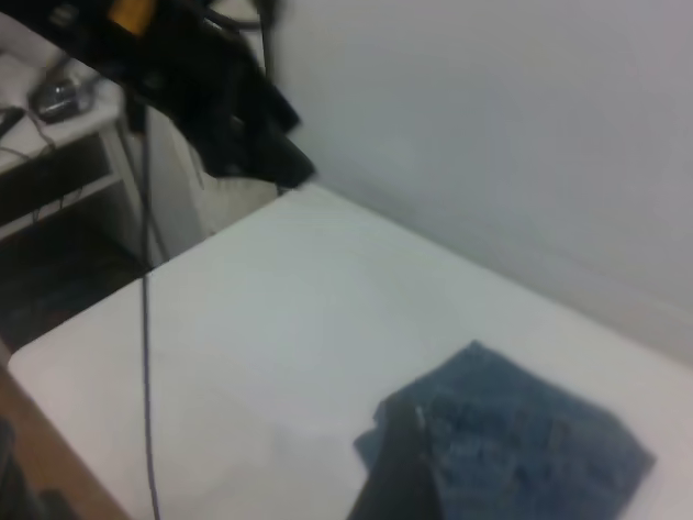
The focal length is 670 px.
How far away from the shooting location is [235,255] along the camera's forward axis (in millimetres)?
1113

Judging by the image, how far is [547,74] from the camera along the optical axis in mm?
836

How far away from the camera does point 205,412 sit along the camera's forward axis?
85.8 centimetres

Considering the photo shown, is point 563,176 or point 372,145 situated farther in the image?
point 372,145

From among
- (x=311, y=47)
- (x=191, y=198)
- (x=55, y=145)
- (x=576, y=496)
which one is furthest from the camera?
(x=55, y=145)

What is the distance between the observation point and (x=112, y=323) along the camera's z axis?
39.68 inches

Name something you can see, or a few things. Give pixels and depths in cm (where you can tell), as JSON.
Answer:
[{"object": "shelf", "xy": [79, 126], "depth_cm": 184.9}, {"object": "pants", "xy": [521, 447], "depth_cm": 74.4}, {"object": "hanging cable", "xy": [146, 327]}]

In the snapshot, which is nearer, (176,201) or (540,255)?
(540,255)

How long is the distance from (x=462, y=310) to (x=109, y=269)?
1.622m

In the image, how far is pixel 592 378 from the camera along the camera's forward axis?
85.3 centimetres

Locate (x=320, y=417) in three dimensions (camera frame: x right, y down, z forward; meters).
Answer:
(-0.033, 0.198, 0.837)

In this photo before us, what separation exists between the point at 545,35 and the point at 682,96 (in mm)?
172

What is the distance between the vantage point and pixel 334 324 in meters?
0.964

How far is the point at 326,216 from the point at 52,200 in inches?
44.25

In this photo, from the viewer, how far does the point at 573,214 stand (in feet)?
3.052

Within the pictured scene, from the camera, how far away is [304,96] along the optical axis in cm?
120.3

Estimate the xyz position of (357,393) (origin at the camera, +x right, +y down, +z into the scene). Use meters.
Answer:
(0.014, 0.172, 0.862)

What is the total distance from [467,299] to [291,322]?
0.261 meters
